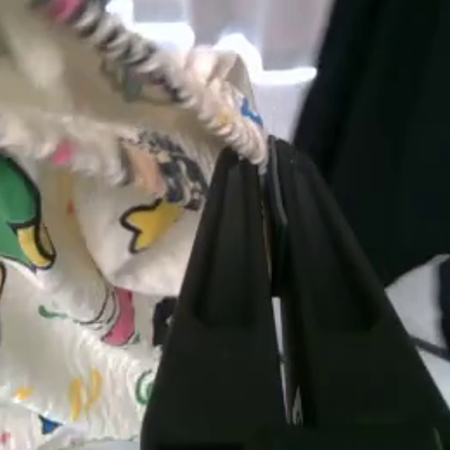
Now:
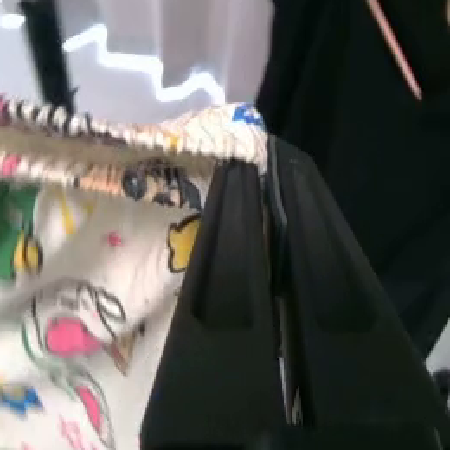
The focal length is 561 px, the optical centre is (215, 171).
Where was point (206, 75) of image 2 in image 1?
[238, 36]
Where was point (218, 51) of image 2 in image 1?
[251, 10]
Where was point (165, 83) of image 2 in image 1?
[198, 50]
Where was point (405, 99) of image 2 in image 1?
out of view
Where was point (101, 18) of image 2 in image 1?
out of view
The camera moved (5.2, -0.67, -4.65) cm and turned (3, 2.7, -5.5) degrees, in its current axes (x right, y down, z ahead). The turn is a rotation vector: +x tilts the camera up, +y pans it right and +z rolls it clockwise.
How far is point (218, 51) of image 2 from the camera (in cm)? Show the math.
Same point in image 1: (251, 10)
Lens distortion: small
Corrected for the turn = (251, 10) rotated by (-3, -2.7, 5.5) degrees = (238, 45)
Shift in x = 238 - 218 = 20 px
Pixels from centre = 238 - 215 = 23 px
Depth = (focal length · move right - pixels from centre · move ahead) / shift = (561 · 5.2 - 23 · (-4.65)) / 20 = (2917.2 - (-106.95)) / 20 = 3024.15 / 20 = 151.2 cm
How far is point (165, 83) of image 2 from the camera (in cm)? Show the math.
Same point in image 1: (198, 50)
Lens distortion: small
Corrected for the turn = (198, 50) rotated by (-3, -2.7, 5.5) degrees = (182, 78)
Shift in x = 182 - 165 = 17 px
Pixels from centre = 182 - 215 = -33 px
Depth = (focal length · move right - pixels from centre · move ahead) / shift = (561 · 5.2 - (-33) · (-4.65)) / 17 = (2917.2 - 153.45) / 17 = 2763.75 / 17 = 162.6 cm
